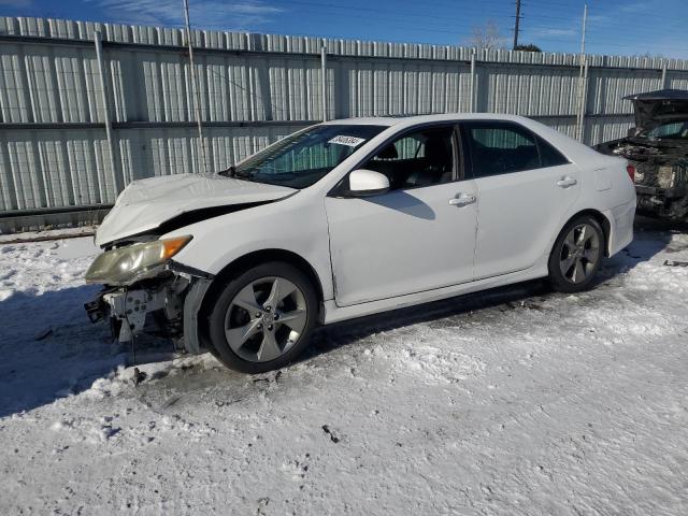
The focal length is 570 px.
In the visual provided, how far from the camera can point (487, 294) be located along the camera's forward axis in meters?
5.38

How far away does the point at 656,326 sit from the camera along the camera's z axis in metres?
4.53

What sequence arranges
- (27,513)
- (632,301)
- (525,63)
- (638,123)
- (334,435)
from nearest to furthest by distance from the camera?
(27,513) → (334,435) → (632,301) → (638,123) → (525,63)

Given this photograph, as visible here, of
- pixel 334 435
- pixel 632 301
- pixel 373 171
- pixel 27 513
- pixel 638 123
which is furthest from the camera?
pixel 638 123

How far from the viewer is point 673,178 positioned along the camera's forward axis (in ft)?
23.1

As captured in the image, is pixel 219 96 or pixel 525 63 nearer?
pixel 219 96

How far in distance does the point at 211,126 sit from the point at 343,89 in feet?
8.52

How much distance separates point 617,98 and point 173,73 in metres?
11.3

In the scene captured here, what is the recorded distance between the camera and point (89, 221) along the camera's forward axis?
8695 millimetres

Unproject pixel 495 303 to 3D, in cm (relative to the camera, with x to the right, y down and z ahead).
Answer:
(136, 41, 511)

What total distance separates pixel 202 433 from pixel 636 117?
7537 millimetres

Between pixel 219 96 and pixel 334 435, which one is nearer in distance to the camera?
pixel 334 435

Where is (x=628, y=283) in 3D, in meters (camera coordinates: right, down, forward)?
(2.83, 0.25, 5.66)

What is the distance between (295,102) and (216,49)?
1577mm

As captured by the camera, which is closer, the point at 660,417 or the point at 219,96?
the point at 660,417

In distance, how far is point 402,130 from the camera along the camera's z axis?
429 centimetres

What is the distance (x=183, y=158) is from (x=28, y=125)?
2209mm

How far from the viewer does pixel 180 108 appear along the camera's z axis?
355 inches

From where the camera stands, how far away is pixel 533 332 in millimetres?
4434

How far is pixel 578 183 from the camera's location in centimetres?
502

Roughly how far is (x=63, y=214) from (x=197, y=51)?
3.27m

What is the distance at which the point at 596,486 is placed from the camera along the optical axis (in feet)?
8.59

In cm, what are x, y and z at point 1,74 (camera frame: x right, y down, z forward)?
(-473, -253, 785)
